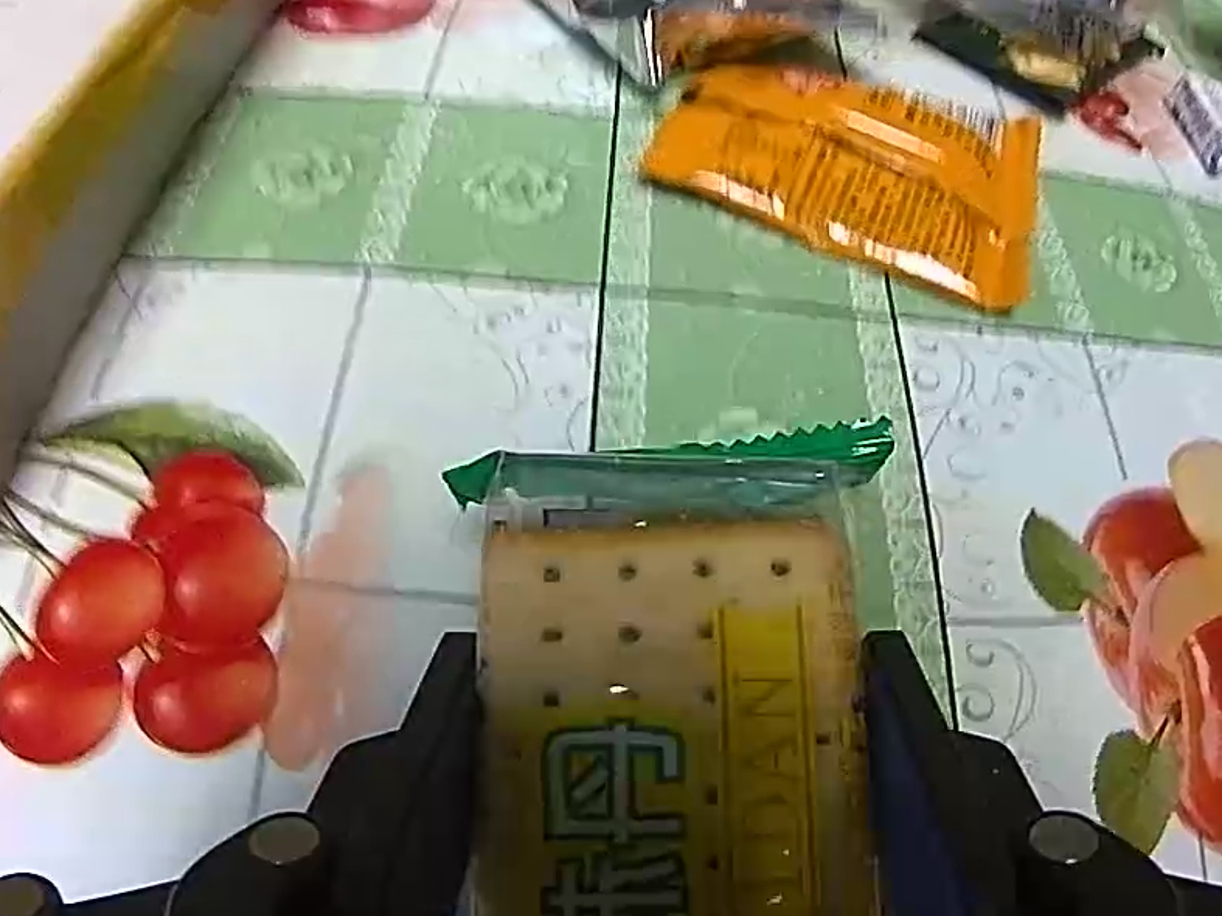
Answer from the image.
- the orange snack packet located at (798, 177) tip-to-tip length (cm): 8.9
- real distance the orange snack packet located at (798, 177) to the yellow-rimmed white tray located at (75, 31) (cm): 20.4
